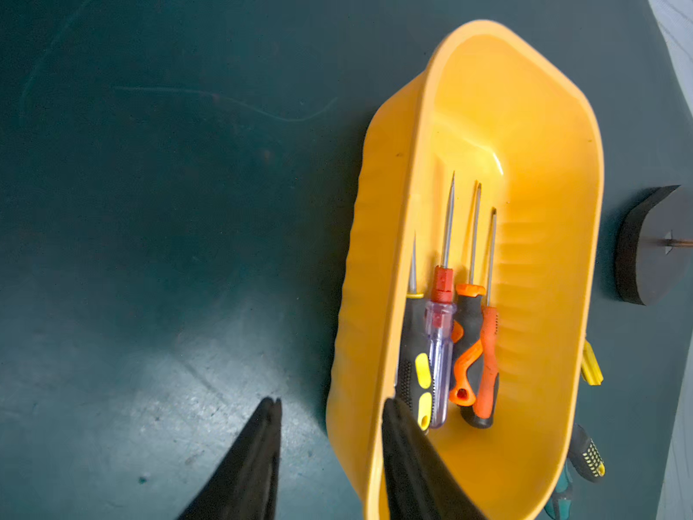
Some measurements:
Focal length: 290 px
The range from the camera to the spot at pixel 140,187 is 12 cm.
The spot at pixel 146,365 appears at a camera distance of 13 cm.
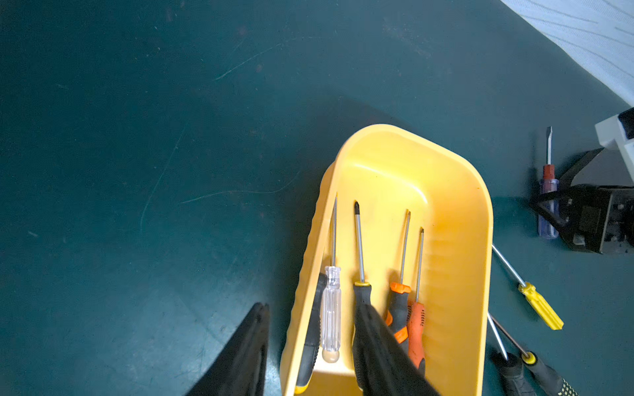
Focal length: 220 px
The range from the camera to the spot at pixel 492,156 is 31 cm.
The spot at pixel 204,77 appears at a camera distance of 20 cm.
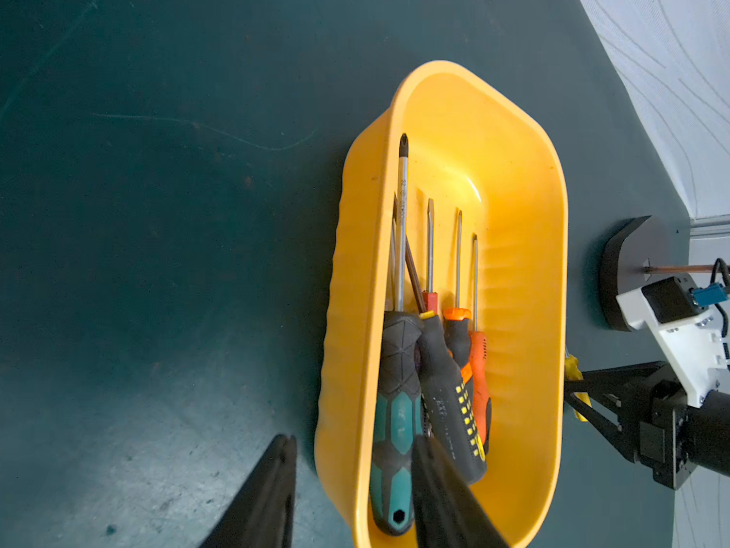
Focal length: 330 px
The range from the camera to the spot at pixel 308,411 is 18 cm.
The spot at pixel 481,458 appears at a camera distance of 20 cm.
